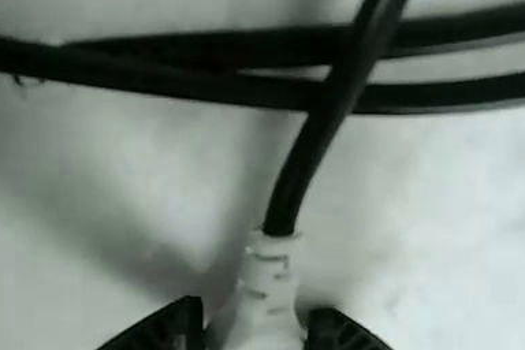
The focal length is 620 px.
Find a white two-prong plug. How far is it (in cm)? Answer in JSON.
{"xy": [250, 338], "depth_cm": 11.6}
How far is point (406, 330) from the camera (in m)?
0.12
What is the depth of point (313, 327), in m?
0.12
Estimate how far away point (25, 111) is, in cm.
10.2
